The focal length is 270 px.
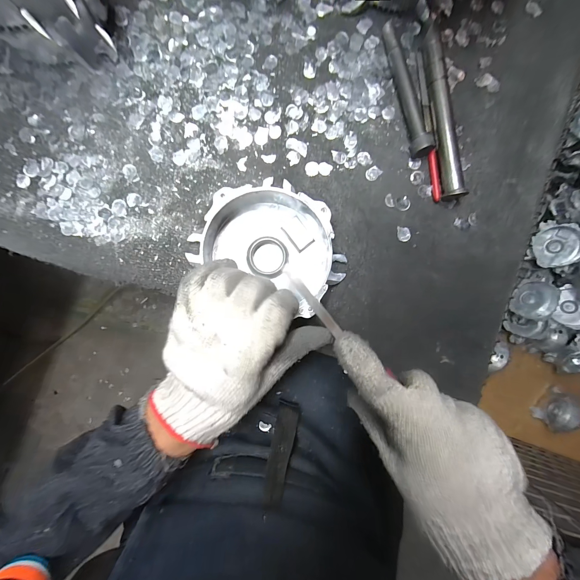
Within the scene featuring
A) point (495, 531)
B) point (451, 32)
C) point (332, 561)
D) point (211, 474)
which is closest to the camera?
point (495, 531)

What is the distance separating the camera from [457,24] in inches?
12.52

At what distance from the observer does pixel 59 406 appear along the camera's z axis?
1.11m

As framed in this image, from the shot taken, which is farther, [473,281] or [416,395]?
[473,281]

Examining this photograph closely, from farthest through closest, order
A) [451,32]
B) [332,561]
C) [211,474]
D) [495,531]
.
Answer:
[451,32]
[211,474]
[332,561]
[495,531]

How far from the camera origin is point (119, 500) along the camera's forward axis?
0.23 meters

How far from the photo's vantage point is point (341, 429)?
0.34 metres

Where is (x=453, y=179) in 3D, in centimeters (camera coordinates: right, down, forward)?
(17.7, -12.0, 29.5)

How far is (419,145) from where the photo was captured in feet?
0.96

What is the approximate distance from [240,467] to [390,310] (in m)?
0.24

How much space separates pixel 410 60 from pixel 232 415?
0.42 meters

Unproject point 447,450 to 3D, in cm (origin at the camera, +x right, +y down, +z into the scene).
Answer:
(11.1, 11.2, 19.1)

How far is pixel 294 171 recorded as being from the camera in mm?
305

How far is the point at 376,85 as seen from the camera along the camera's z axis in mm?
311

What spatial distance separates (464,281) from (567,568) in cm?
23.4

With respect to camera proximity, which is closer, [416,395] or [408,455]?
[408,455]

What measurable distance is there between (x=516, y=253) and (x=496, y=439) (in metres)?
0.21

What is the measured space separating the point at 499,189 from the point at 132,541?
0.49m

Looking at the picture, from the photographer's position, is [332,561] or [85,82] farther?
[85,82]

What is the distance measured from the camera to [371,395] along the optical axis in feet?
0.72

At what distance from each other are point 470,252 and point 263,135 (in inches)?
10.61

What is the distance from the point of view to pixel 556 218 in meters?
0.88

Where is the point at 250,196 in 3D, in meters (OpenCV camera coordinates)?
(-0.038, -0.090, 0.264)
